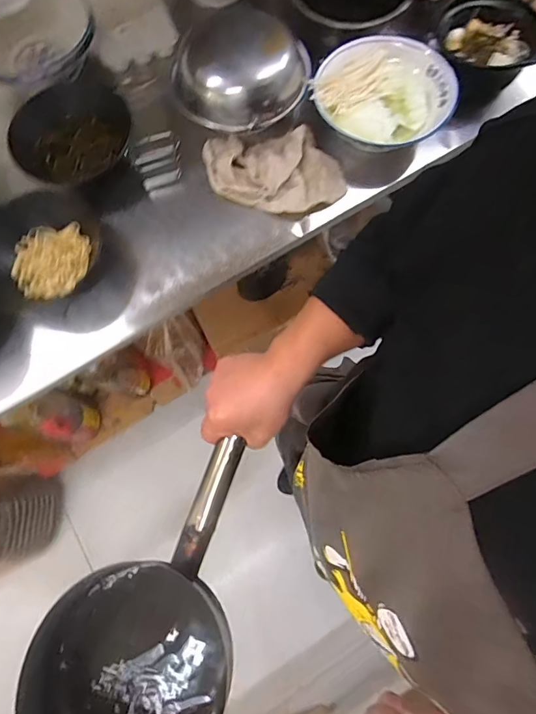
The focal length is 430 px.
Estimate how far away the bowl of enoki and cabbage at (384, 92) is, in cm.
72.3
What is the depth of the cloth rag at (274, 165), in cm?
72.9
